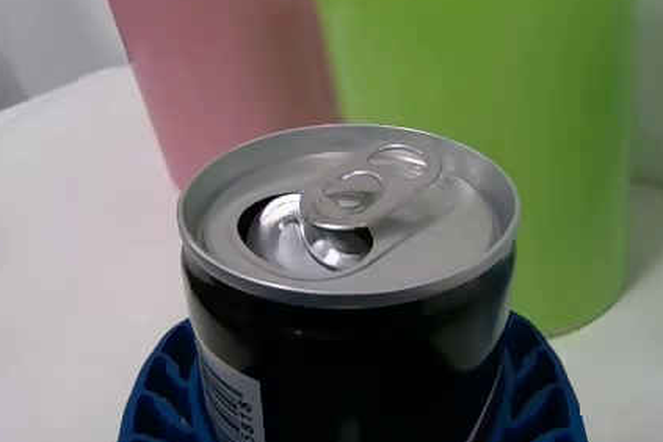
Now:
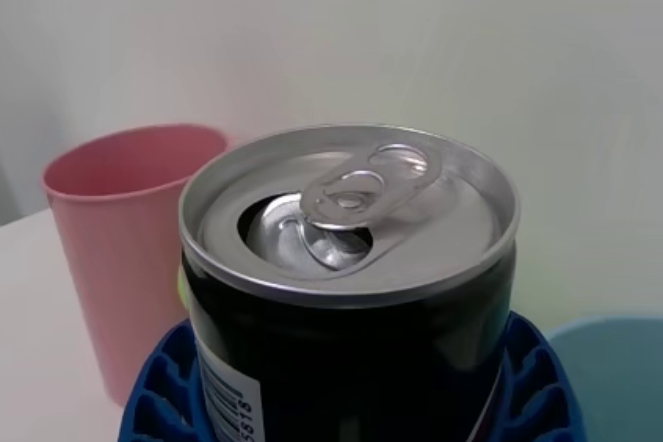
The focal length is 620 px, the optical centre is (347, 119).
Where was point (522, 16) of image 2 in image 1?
out of view
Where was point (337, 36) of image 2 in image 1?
out of view
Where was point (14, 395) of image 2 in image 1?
[72, 222]
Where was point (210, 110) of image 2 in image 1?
out of view
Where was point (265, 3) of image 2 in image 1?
out of view
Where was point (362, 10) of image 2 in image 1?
out of view
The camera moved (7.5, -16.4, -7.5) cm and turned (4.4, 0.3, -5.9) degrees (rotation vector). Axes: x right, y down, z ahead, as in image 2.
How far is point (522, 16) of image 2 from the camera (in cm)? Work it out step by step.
In image 1: out of view, so can't triangulate
Estimated depth ≈ 35.9 cm
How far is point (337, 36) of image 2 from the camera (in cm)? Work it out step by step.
In image 1: out of view, so can't triangulate
Estimated depth ≈ 47.3 cm
